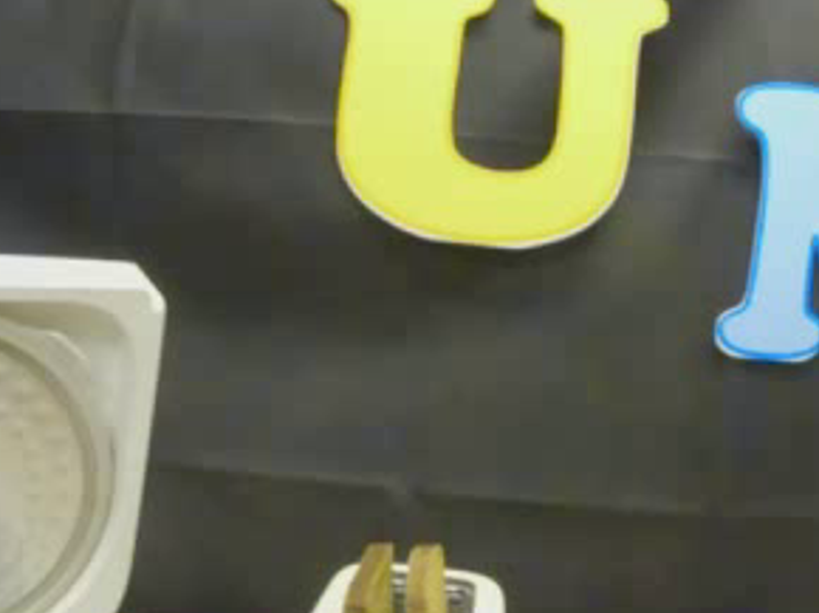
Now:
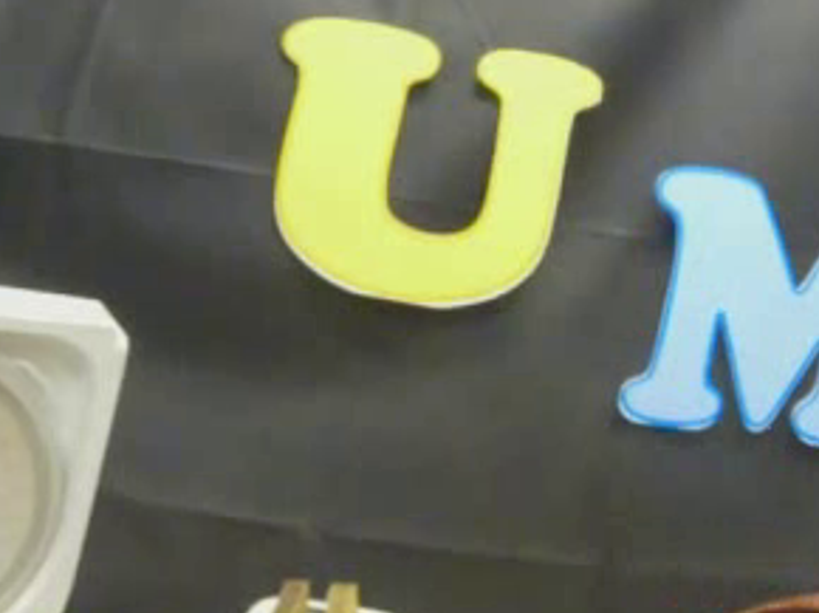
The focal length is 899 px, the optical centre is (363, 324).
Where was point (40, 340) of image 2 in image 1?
[68, 308]
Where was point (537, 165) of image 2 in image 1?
[608, 93]
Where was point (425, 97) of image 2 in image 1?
[482, 32]
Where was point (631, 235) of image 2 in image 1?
[715, 159]
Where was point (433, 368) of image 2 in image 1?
[518, 312]
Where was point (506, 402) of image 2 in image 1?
[598, 343]
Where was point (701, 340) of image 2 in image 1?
[798, 266]
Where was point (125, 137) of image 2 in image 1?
[179, 100]
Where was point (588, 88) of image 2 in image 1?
[653, 11]
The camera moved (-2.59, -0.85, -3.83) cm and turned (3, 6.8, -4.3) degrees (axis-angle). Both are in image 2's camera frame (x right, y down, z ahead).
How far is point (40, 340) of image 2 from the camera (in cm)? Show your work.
Match in image 1: (68, 308)
Lens distortion: too large to triangulate
Depth by eye: about 43.2 cm
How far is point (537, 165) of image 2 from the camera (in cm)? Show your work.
Match in image 1: (608, 93)
Lens distortion: too large to triangulate
Depth by eye: about 96.6 cm
